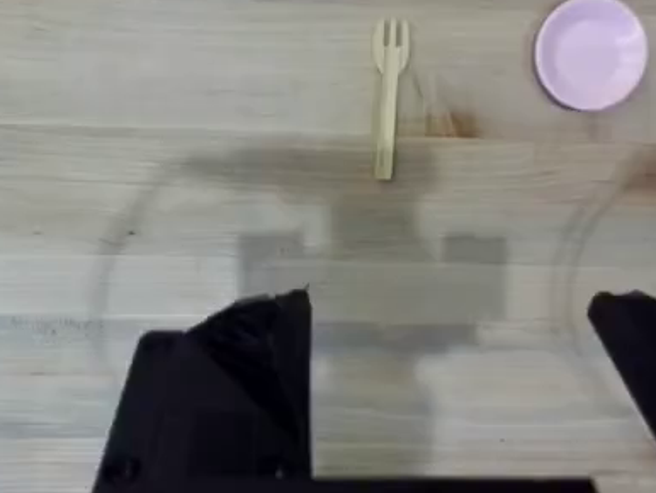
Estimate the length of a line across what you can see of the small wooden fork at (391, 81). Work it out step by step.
True size: about 11.1 cm
Opposite edges: (391, 19), (391, 177)
Size in pixels = 177 - 19 = 158 px
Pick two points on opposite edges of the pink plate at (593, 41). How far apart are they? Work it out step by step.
True size: about 7.9 cm
Opposite edges: (536, 52), (646, 52)
Size in pixels = 646 - 536 = 110 px
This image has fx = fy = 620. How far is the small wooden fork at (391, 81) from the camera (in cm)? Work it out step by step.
Depth = focal length * true size / size in pixels = 620 * 11.1 / 158 = 43.6 cm
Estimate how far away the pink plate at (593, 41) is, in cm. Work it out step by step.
Depth = focal length * true size / size in pixels = 620 * 7.9 / 110 = 44.5 cm
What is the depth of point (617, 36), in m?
0.44
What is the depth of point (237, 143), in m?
0.45
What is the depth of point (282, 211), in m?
0.45
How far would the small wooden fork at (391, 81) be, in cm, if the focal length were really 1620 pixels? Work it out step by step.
Depth = focal length * true size / size in pixels = 1620 * 11.1 / 158 = 113.8 cm
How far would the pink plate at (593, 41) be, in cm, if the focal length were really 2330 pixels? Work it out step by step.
Depth = focal length * true size / size in pixels = 2330 * 7.9 / 110 = 167.3 cm
